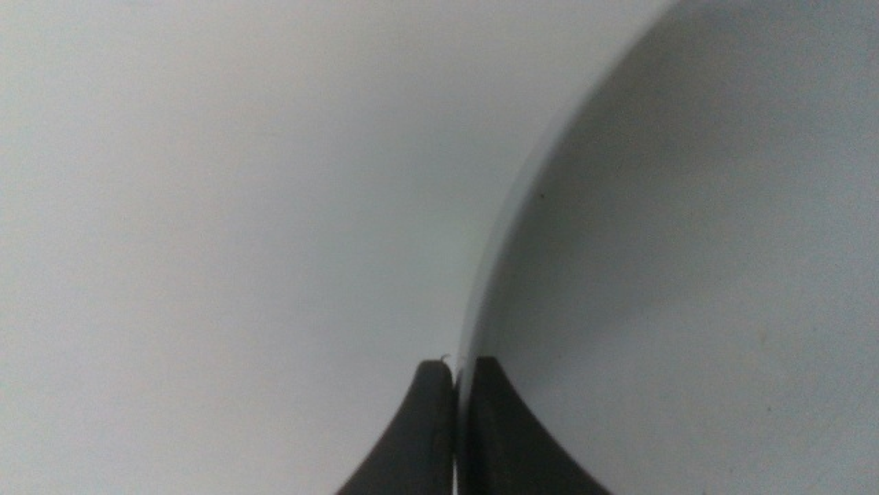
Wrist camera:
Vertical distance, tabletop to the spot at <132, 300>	0.0 cm.
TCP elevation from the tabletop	16.5 cm.
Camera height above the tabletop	28.2 cm.
